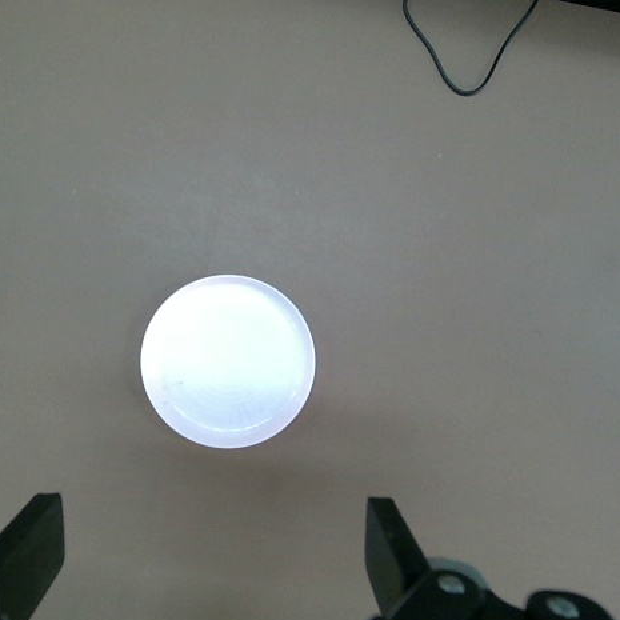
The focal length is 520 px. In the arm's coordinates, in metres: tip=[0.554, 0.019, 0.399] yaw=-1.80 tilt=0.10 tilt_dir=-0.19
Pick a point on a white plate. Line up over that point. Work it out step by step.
White plate: pixel (230, 360)
Spot straight below the gripper: (242, 369)
Error right in the image ≈ -0.014 m
Error up in the image ≈ 0.010 m
Image right, in the arm's axes = (cos(yaw), sin(yaw)) = (cos(-1.80), sin(-1.80)) = (-0.227, -0.974)
Image up, in the arm's axes = (-sin(yaw), cos(yaw)) = (0.974, -0.227)
Move = error right × image right + error up × image up = -0.014 × (-0.227, -0.974) + 0.010 × (0.974, -0.227) = (0.013, 0.011) m
Target = tip + move = (0.554, 0.019) + (0.013, 0.011) = (0.567, 0.030) m
Distance to move = √(0.013² + 0.011²) = 0.017 m
Already lined up (within 0.02 m)? 0.017 < 0.02, so yes
